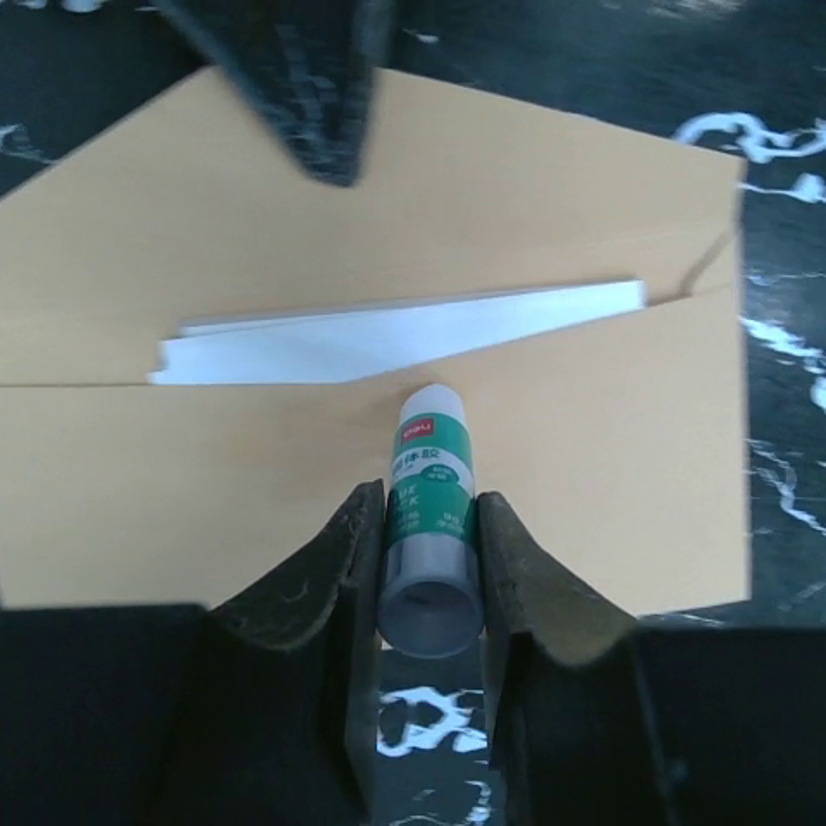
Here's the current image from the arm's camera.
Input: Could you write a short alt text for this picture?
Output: A gripper holds a green and white tube over a tan paper envelope on a dark surface with white veins.
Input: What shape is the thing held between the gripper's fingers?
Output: It is a cylinder that narrows to a rounded cap at one end.
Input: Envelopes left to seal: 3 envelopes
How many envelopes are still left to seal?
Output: 3 envelopes
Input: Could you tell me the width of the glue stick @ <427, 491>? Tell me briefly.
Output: It measures about 16 millimeters.
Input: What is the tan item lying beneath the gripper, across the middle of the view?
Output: A brown paper envelope
